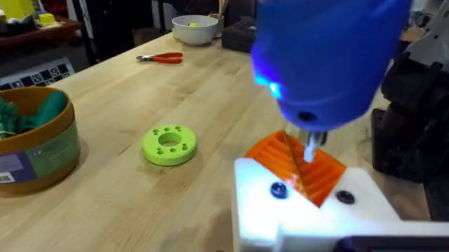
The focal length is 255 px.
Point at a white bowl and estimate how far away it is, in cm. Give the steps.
Position in the image: (194, 28)
Edges: (172, 29), (217, 29)
Size in pixels = 217 - 172 = 45 px
Real size ≈ 14.4 cm
Distance from the camera = focal length * real size / size in pixels = 255 * 14.4 / 45 = 81.6 cm
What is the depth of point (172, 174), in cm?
38.7
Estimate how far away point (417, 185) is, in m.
0.389
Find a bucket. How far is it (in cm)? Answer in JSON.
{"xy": [35, 140], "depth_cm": 30.7}
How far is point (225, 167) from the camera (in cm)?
40.4
